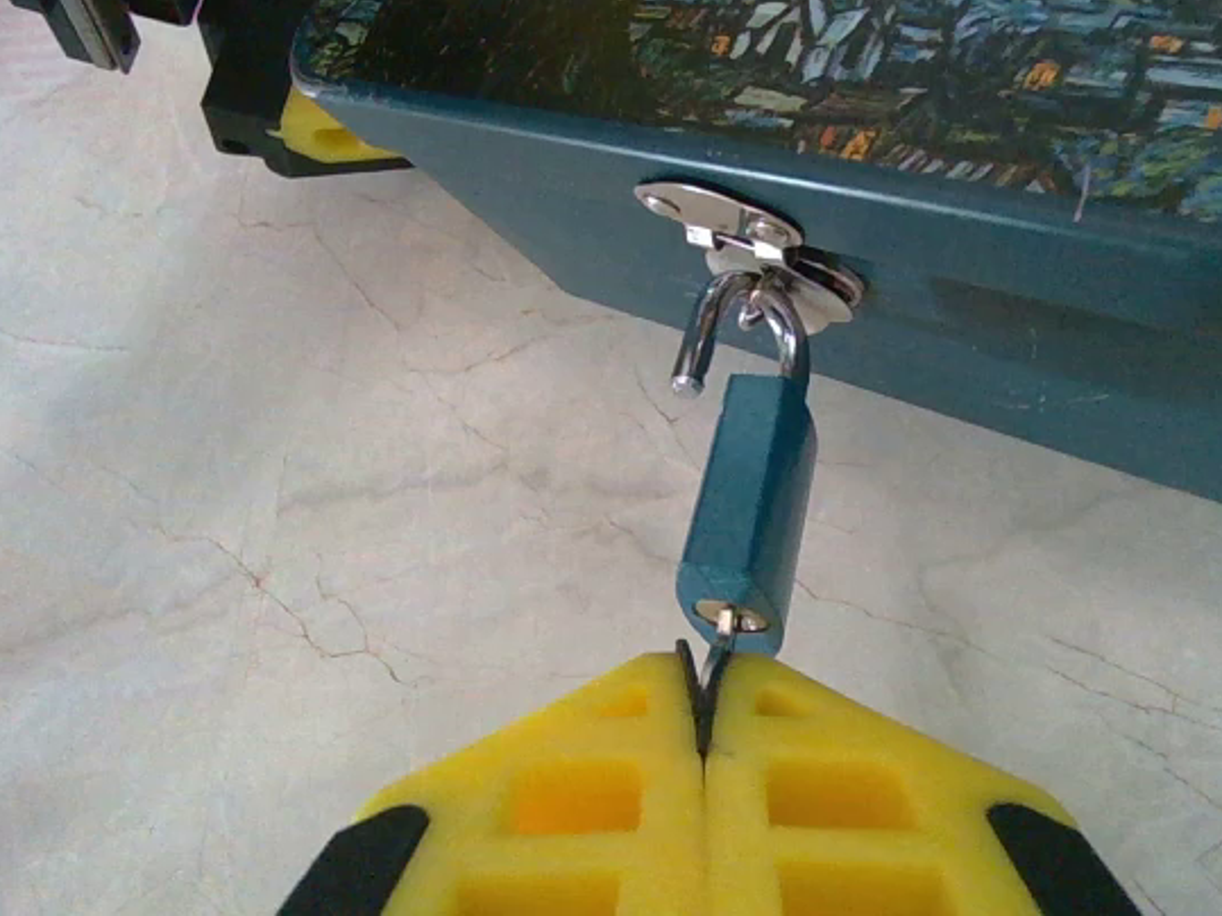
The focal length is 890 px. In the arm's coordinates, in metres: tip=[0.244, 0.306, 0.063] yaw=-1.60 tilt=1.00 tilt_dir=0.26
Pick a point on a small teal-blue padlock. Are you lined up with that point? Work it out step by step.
Small teal-blue padlock: pixel (744, 495)
Where the gripper would land if lowered vertically: (848, 750)
Gap right in the image ≈ 0.008 m (as if seen from straight overhead; perspective puts the point's pixel left of the landing spot)
Gap up in the image ≈ 0.021 m
Image right, in the arm's axes = (cos(yaw), sin(yaw)) = (cos(-1.60), sin(-1.60)) = (-0.029, -1.000)
Image up, in the arm's axes = (-sin(yaw), cos(yaw)) = (1.000, -0.029)
Move = gap right × image right + gap up × image up = 0.008 × (-0.029, -1.000) + 0.021 × (1.000, -0.029) = (0.021, -0.009) m
Goal = tip + move = (0.244, 0.306) + (0.021, -0.009) = (0.265, 0.297) m
Length of the move = √(0.021² + (-0.009)²) = 0.023 m
Lined up (within 0.02 m)? 0.023 ≥ 0.02, so no
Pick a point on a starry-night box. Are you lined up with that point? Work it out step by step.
Starry-night box: pixel (996, 55)
Where the gripper would land if lowered vertically: (848, 750)
Gap right in the image ≈ 0.042 m
Gap up in the image ≈ 0.053 m
Image right, in the arm's axes = (cos(yaw), sin(yaw)) = (cos(-1.60), sin(-1.60)) = (-0.029, -1.000)
Image up, in the arm's axes = (-sin(yaw), cos(yaw)) = (1.000, -0.029)
Move = gap right × image right + gap up × image up = 0.042 × (-0.029, -1.000) + 0.053 × (1.000, -0.029) = (0.052, -0.044) m
Goal = tip + move = (0.244, 0.306) + (0.052, -0.044) = (0.296, 0.262) m
Length of the move = √(0.052² + (-0.044)²) = 0.068 m
Lined up (within 0.02 m)? 0.068 ≥ 0.02, so no
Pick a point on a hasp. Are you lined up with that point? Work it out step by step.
Hasp: pixel (744, 248)
Where the gripper would land if lowered vertically: (848, 750)
Gap right in the image ≈ 0.008 m (as if seen from straight overhead; perspective puts the point's pixel left of the landing spot)
Gap up in the image ≈ 0.053 m
Image right, in the arm's axes = (cos(yaw), sin(yaw)) = (cos(-1.60), sin(-1.60)) = (-0.029, -1.000)
Image up, in the arm's axes = (-sin(yaw), cos(yaw)) = (1.000, -0.029)
Move = gap right × image right + gap up × image up = 0.008 × (-0.029, -1.000) + 0.053 × (1.000, -0.029) = (0.053, -0.010) m
Goal = tip + move = (0.244, 0.306) + (0.053, -0.010) = (0.297, 0.296) m
Length of the move = √(0.053² + (-0.010)²) = 0.054 m
Lined up (within 0.02 m)? 0.054 ≥ 0.02, so no
